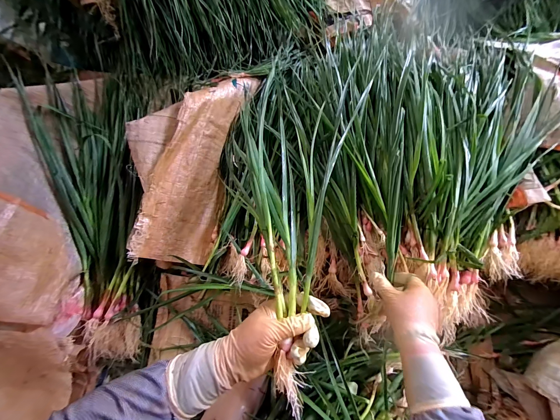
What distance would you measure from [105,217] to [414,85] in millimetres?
681

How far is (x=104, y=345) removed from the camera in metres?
0.504

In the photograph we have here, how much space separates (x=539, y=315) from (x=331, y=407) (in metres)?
0.497

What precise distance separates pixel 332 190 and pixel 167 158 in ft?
1.090

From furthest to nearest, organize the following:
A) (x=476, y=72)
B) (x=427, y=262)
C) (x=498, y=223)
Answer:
(x=476, y=72) > (x=498, y=223) > (x=427, y=262)

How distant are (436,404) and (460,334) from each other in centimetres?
33.0

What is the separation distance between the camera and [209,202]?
1.903 ft

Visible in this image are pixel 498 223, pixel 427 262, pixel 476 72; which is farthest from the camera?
pixel 476 72

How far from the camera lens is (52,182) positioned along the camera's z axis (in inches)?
22.13

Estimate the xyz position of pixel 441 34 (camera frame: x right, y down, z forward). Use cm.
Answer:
(48.1, -52.3, 75.9)

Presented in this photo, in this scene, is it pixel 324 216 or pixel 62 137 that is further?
pixel 62 137

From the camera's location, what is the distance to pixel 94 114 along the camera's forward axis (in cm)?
62.3

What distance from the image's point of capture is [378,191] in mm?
440

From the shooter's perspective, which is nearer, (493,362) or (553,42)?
(493,362)

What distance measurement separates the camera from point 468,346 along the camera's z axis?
50.8cm

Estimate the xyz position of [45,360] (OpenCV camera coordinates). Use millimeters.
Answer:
(-424, 272, 461)

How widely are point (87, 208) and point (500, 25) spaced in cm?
118.4

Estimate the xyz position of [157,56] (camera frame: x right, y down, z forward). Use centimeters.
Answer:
(-28.9, -36.2, 60.2)

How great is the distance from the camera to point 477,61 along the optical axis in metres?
0.560

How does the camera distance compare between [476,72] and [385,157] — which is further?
[476,72]

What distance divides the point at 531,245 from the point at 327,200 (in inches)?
16.05

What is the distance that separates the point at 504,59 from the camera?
1.785ft

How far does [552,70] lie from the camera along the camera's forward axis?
52.0cm
